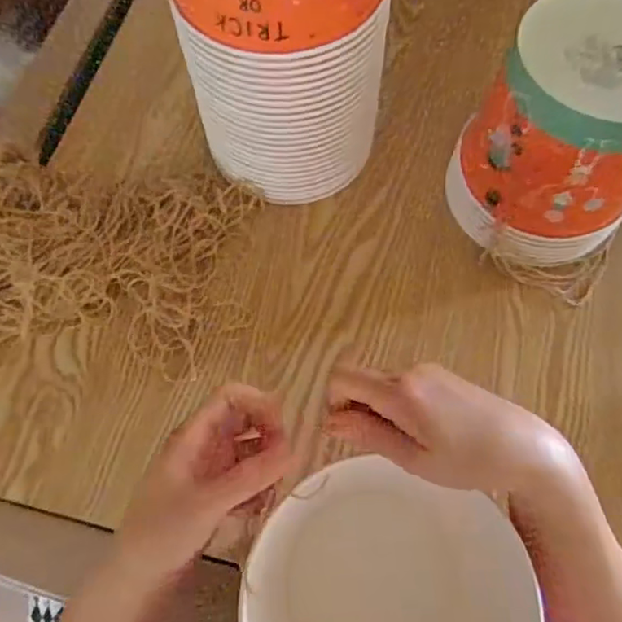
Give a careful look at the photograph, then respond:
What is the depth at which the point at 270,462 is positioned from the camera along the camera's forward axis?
352 mm

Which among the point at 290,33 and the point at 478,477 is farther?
the point at 290,33

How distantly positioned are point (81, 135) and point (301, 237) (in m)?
0.255

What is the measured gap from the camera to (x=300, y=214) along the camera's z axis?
1.877 feet

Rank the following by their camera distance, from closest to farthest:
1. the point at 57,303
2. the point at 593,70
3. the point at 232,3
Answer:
the point at 232,3 < the point at 593,70 < the point at 57,303

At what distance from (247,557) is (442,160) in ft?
1.389

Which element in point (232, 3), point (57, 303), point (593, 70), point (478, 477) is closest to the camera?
point (478, 477)

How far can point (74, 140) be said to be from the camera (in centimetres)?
60.1

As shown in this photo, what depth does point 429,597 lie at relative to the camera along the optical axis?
0.429 metres

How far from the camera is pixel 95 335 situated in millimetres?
522

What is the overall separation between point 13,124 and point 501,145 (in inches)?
18.79

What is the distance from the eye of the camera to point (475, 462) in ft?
1.010

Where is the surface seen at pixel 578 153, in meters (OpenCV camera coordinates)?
(0.192, -0.113, 0.415)

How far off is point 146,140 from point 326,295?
0.253 meters

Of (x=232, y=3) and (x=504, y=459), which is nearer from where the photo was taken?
(x=504, y=459)

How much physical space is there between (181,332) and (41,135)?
26.7cm

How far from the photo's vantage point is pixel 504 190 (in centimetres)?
47.9

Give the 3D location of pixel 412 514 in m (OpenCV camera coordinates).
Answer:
(0.076, 0.152, 0.443)

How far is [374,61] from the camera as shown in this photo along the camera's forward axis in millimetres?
483

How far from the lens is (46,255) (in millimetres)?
523

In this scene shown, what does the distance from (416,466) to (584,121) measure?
0.859 ft

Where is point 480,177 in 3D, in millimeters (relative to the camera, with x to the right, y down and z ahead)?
(145, -114, 497)

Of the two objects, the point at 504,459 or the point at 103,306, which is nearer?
the point at 504,459
